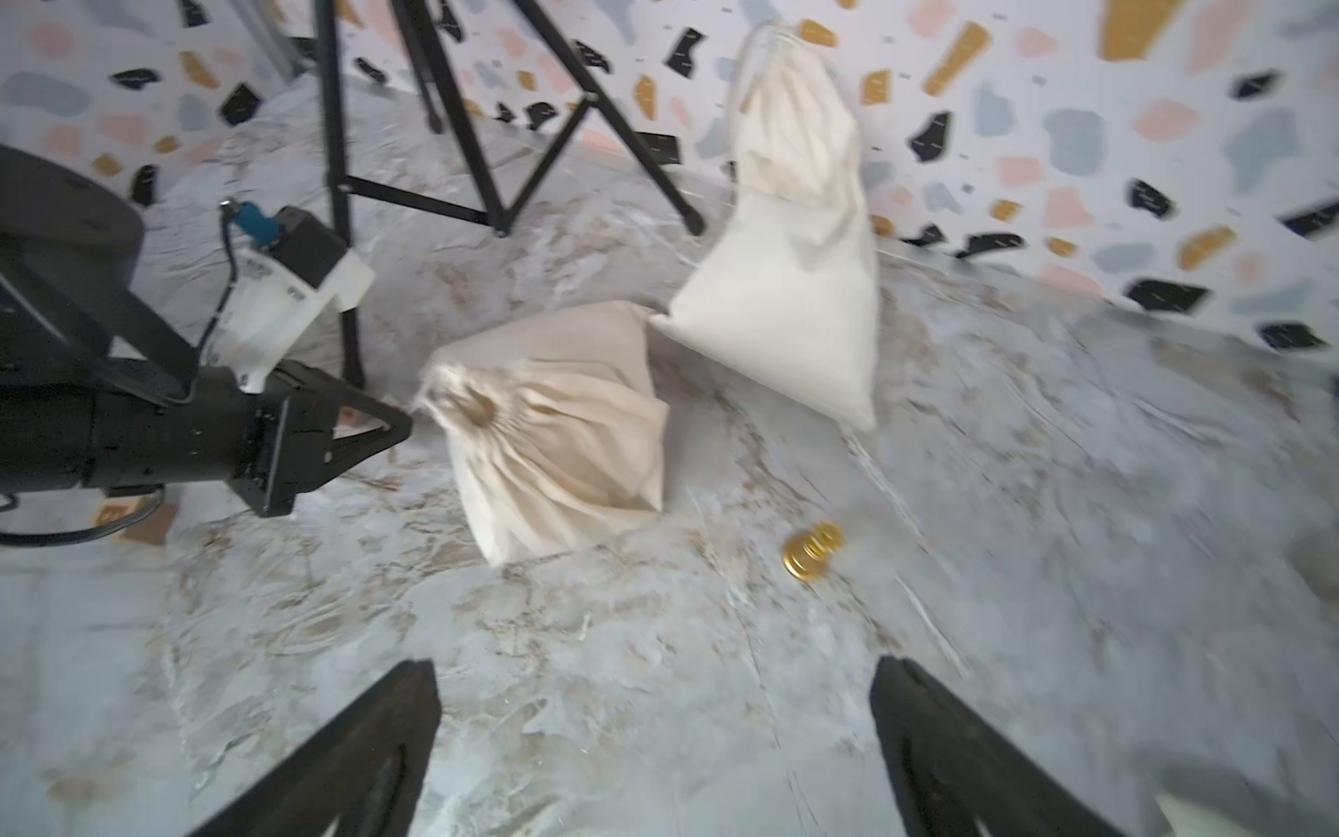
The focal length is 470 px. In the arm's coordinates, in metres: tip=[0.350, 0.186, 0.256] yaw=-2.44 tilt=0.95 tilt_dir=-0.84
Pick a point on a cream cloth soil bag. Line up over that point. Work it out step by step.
Cream cloth soil bag: pixel (774, 309)
Spot straight below the gripper: (676, 683)
Gap right in the image ~ 0.073 m
Gap up in the image ~ 0.220 m
Image right, in the arm's axes = (cos(yaw), sin(yaw)) = (cos(-2.44), sin(-2.44)) = (-0.764, -0.645)
Image up, in the arm's axes = (-sin(yaw), cos(yaw)) = (0.645, -0.764)
Move = gap right * image right + gap up * image up = 0.073 * (-0.764, -0.645) + 0.220 * (0.645, -0.764) = (0.086, -0.215) m
New position = tip + move = (0.350, 0.186) + (0.086, -0.215) = (0.436, -0.029) m
Distance to move = sqrt(0.086**2 + (-0.215)**2) = 0.232 m
Lined up already (within 0.02 m)? 0.232 >= 0.02, so no
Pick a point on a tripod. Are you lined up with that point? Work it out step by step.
Tripod: pixel (425, 50)
Spot straight below the gripper: (676, 683)
Gap right in the image ~ -0.162 m
Gap up in the image ~ 0.348 m
Image right, in the arm's axes = (cos(yaw), sin(yaw)) = (cos(-2.44), sin(-2.44)) = (-0.764, -0.645)
Image up, in the arm's axes = (-sin(yaw), cos(yaw)) = (0.645, -0.764)
Move = gap right * image right + gap up * image up = -0.162 * (-0.764, -0.645) + 0.348 * (0.645, -0.764) = (0.348, -0.161) m
New position = tip + move = (0.350, 0.186) + (0.348, -0.161) = (0.698, 0.025) m
Distance to move = sqrt(0.348**2 + (-0.161)**2) = 0.383 m
Lined up (within 0.02 m)? 0.383 >= 0.02, so no
